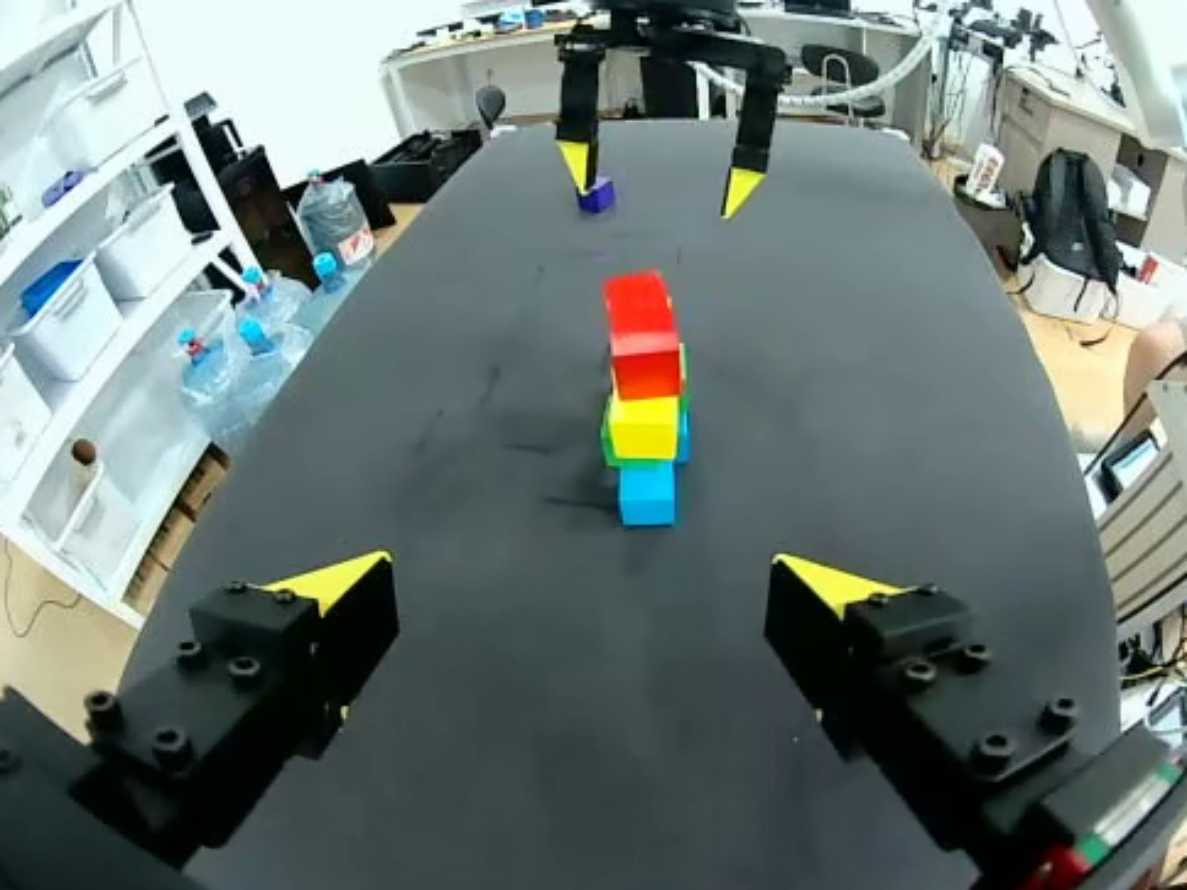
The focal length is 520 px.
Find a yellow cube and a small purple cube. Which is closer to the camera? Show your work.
Yellow cube: at (643, 425), depth ~ 24.0 cm
Small purple cube: at (606, 197), depth ~ 55.5 cm
Depths: 24.0 < 55.5
Answer: yellow cube
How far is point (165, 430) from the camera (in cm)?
127.3
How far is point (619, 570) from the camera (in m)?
0.276
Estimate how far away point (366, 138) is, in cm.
250.9
